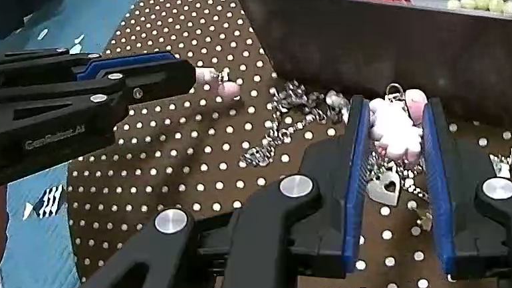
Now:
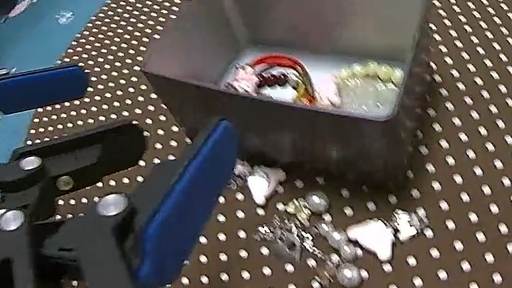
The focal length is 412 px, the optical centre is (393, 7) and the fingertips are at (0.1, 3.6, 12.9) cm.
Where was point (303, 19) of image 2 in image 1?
out of view
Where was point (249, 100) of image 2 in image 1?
[356, 5]
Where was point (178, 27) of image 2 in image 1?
out of view
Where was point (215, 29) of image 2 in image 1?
out of view
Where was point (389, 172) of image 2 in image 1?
[505, 104]
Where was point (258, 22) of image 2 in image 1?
out of view
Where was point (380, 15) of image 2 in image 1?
out of view
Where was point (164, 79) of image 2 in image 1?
out of view
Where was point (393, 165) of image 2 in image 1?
out of view
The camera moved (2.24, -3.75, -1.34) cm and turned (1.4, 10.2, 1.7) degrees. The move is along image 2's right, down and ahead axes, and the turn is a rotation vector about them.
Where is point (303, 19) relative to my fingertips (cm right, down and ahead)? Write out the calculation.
Match in image 1: out of view, so can't triangulate
Estimated depth ~ 27.0 cm
Right of the camera = (x - centre x) * depth / focal length = (303 - 393) * 27.0 / 412 = -5.9 cm
Down from the camera = (y - centre y) * depth / focal length = (19 - 7) * 27.0 / 412 = 0.8 cm
From the fingertips = (right, down, depth) - fingertips = (-5.9, 0.8, 27.0) - (0.1, 3.6, 12.9) = (-6.0, -2.8, 14.1) cm
Would the fingertips close on that exact spot? no
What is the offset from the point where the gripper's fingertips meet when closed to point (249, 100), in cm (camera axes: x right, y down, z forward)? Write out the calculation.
Match in image 1: (356, 5)
Lens distortion: significant, but it mostly cancels in the depth
Corrected for the turn = (356, 5) rotated by (-1.4, -10.2, -1.7) degrees = (280, 17)
Parallax in y = 17 - 100 = -83 px
Pixels from centre = 17 - 7 = 10 px
Depth = (focal length * move down - pixels from centre * move ahead) / parallax = (412 * (-3.75) - 10 * (-1.34)) / (-83) = (-1545 - (-13.4)) / (-83) = -1531.6 / (-83) = 18.5 cm
Right of the camera ~ -6.9 cm
Down from the camera ~ 4.4 cm
From the fingertips = (right, down, depth) - fingertips = (-6.9, 4.4, 18.5) - (0.1, 3.6, 12.9) = (-7.0, 0.8, 5.6) cm
Would the fingertips close on that exact spot? no
